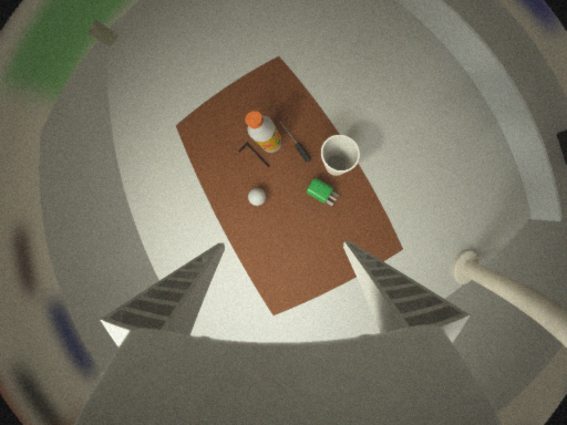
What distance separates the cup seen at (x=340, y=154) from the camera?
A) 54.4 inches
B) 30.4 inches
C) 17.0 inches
C)
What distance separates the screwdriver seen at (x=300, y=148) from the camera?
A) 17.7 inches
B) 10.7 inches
A)
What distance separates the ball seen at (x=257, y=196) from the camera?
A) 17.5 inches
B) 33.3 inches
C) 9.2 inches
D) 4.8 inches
A)
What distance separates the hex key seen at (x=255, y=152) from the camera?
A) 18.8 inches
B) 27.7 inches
A)
